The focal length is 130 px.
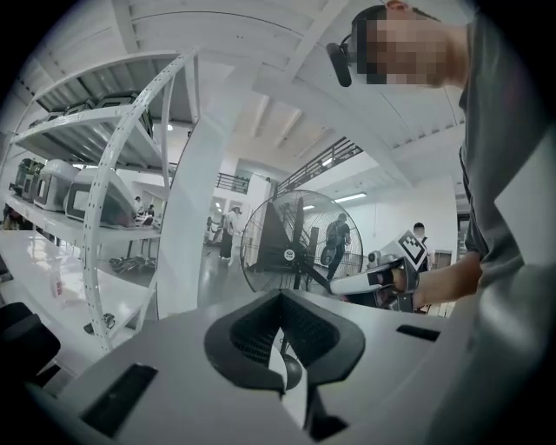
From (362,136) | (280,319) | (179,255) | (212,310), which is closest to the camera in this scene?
(212,310)

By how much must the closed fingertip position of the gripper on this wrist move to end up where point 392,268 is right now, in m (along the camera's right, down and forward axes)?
(0.172, 0.018, 0.052)

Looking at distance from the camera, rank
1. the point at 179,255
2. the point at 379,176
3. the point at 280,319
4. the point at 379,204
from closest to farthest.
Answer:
1. the point at 280,319
2. the point at 179,255
3. the point at 379,176
4. the point at 379,204

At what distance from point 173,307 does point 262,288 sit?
0.588 metres

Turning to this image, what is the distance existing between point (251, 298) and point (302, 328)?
0.042 m

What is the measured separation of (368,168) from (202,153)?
2.954 m

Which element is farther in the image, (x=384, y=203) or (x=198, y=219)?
(x=384, y=203)

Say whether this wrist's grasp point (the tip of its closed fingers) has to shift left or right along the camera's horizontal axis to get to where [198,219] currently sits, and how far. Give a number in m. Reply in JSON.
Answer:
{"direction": "left", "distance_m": 0.465}

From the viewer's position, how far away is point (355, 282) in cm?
16.8

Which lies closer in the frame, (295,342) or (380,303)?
(295,342)

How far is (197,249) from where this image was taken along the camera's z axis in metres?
0.678

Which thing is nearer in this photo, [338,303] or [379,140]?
[338,303]

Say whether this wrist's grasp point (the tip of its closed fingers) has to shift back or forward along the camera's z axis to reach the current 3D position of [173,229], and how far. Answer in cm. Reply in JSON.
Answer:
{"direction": "forward", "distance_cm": 51.3}

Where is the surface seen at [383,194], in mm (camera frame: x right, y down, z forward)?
(2806, -766, 2890)

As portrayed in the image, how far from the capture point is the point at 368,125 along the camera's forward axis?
4.633 feet

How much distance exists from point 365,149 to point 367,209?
84.12 inches

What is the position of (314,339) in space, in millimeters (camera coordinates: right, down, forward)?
(23, 73, 64)

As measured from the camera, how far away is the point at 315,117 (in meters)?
1.361

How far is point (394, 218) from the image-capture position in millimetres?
2560

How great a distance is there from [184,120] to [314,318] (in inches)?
51.32

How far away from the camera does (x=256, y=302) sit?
83 mm

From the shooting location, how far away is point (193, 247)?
2.193 feet

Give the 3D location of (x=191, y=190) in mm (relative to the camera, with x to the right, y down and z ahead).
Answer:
(-502, -188, 671)

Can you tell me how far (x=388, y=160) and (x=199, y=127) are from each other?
2.721m

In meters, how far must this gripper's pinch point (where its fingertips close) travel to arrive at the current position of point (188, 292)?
0.836

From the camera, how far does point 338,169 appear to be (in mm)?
3061

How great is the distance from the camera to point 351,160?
270.2cm
